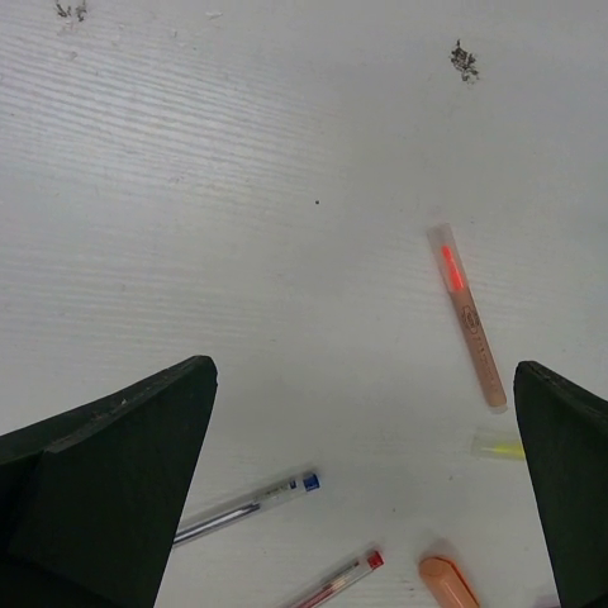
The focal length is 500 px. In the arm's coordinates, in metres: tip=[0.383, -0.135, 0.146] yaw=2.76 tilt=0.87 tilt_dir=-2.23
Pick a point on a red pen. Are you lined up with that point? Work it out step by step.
Red pen: pixel (341, 582)
Going straight down, the gripper lands at: (301, 330)
Error right in the image ≈ 0.022 m
Error up in the image ≈ -0.149 m
Image right, in the arm's axes = (cos(yaw), sin(yaw)) = (cos(2.76), sin(2.76)) = (-0.928, 0.372)
Image up, in the arm's axes = (-sin(yaw), cos(yaw)) = (-0.372, -0.928)
Move = error right * image right + error up * image up = 0.022 * (-0.928, 0.372) + (-0.149) * (-0.372, -0.928) = (0.035, 0.146) m
Target = tip + move = (0.383, -0.135) + (0.035, 0.146) = (0.418, 0.011) m
Length of the move = sqrt(0.035^2 + 0.146^2) = 0.150 m
Lined up (within 0.02 m)? 0.150 >= 0.02, so no
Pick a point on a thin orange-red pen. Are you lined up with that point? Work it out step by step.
Thin orange-red pen: pixel (468, 317)
Going straight down, the gripper lands at: (301, 330)
Error right in the image ≈ 0.096 m
Error up in the image ≈ 0.006 m
Image right, in the arm's axes = (cos(yaw), sin(yaw)) = (cos(2.76), sin(2.76)) = (-0.928, 0.372)
Image up, in the arm's axes = (-sin(yaw), cos(yaw)) = (-0.372, -0.928)
Move = error right * image right + error up * image up = 0.096 * (-0.928, 0.372) + 0.006 * (-0.372, -0.928) = (-0.091, 0.030) m
Target = tip + move = (0.383, -0.135) + (-0.091, 0.030) = (0.292, -0.105) m
Length of the move = sqrt((-0.091)^2 + 0.030^2) = 0.096 m
Lined up (within 0.02 m)? 0.096 >= 0.02, so no
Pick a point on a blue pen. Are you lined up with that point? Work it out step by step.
Blue pen: pixel (246, 504)
Going straight down, the gripper lands at: (301, 330)
Error right in the image ≈ -0.031 m
Error up in the image ≈ -0.095 m
Image right, in the arm's axes = (cos(yaw), sin(yaw)) = (cos(2.76), sin(2.76)) = (-0.928, 0.372)
Image up, in the arm's axes = (-sin(yaw), cos(yaw)) = (-0.372, -0.928)
Move = error right * image right + error up * image up = -0.031 * (-0.928, 0.372) + (-0.095) * (-0.372, -0.928) = (0.064, 0.077) m
Target = tip + move = (0.383, -0.135) + (0.064, 0.077) = (0.447, -0.058) m
Length of the move = sqrt(0.064^2 + 0.077^2) = 0.100 m
Lined up (within 0.02 m)? 0.100 >= 0.02, so no
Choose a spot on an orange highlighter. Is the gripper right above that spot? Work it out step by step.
Orange highlighter: pixel (446, 583)
Going straight down, the gripper lands at: (301, 330)
Error right in the image ≈ 0.081 m
Error up in the image ≈ -0.152 m
Image right, in the arm's axes = (cos(yaw), sin(yaw)) = (cos(2.76), sin(2.76)) = (-0.928, 0.372)
Image up, in the arm's axes = (-sin(yaw), cos(yaw)) = (-0.372, -0.928)
Move = error right * image right + error up * image up = 0.081 * (-0.928, 0.372) + (-0.152) * (-0.372, -0.928) = (-0.019, 0.171) m
Target = tip + move = (0.383, -0.135) + (-0.019, 0.171) = (0.364, 0.036) m
Length of the move = sqrt((-0.019)^2 + 0.171^2) = 0.172 m
Lined up (within 0.02 m)? 0.172 >= 0.02, so no
